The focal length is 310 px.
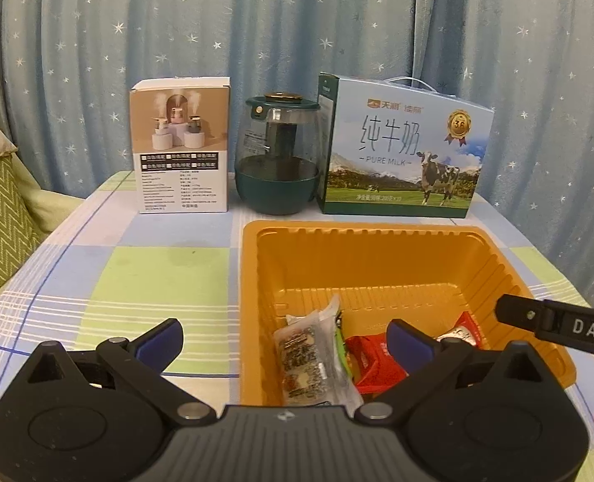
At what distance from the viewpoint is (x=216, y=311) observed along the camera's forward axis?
289 millimetres

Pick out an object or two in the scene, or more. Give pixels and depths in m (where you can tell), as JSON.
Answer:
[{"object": "clear-wrapped snack bar", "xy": [310, 352]}, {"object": "white humidifier box", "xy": [183, 148], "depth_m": 0.388}, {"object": "red packet", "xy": [370, 361], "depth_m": 0.227}, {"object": "dark green glass jar", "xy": [278, 157]}, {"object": "orange plastic tray", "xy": [377, 248], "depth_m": 0.311}, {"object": "blue milk carton box", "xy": [403, 152], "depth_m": 0.436}]

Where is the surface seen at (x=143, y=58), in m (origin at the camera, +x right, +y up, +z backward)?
(-0.401, 0.488, -0.648)

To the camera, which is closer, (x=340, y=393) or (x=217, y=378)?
(x=340, y=393)

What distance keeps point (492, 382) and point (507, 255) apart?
0.468 metres

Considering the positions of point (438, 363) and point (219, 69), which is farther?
point (219, 69)

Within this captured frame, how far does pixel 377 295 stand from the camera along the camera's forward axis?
0.322 metres

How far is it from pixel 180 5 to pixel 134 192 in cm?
50.0

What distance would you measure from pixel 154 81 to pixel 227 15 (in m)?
0.346

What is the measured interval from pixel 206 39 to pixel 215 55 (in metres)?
0.050

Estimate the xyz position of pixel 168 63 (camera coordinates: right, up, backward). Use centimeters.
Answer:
(-32.2, 45.3, -65.0)

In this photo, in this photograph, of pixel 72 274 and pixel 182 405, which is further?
pixel 72 274

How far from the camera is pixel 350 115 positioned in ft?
1.305

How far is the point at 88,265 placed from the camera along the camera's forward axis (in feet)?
1.034

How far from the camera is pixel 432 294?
329 millimetres

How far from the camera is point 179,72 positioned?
66.0 cm

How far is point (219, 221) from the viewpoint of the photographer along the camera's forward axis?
1.397 feet

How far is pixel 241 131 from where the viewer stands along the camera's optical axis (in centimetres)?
39.5
